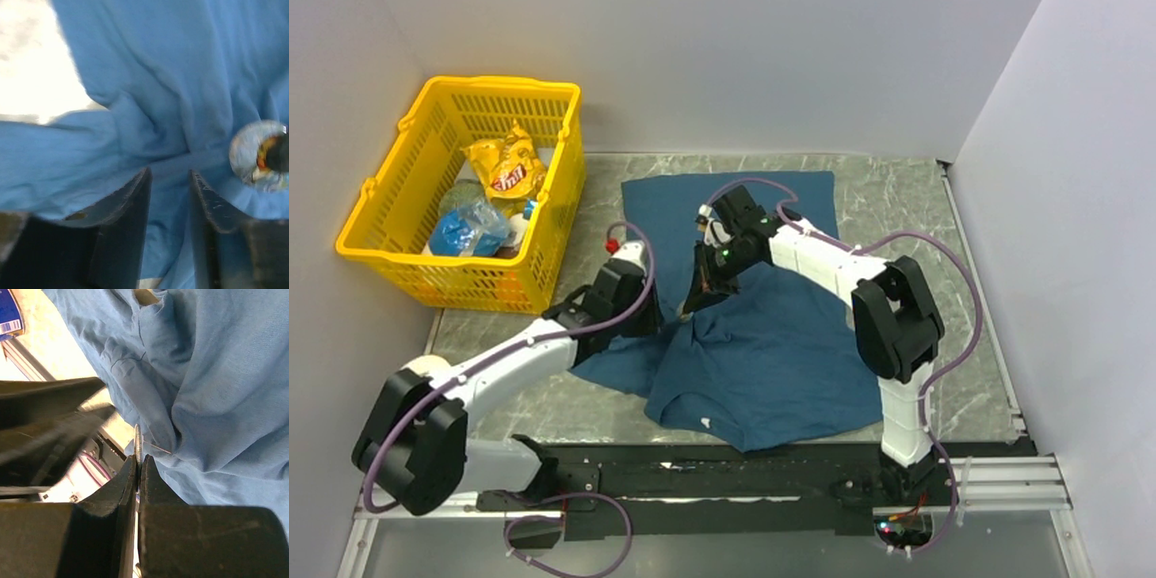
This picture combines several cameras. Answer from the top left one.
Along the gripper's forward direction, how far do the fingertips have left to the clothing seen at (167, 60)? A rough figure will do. 10 centimeters
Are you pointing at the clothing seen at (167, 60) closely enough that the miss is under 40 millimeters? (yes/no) Yes
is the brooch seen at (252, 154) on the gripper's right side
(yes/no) Yes
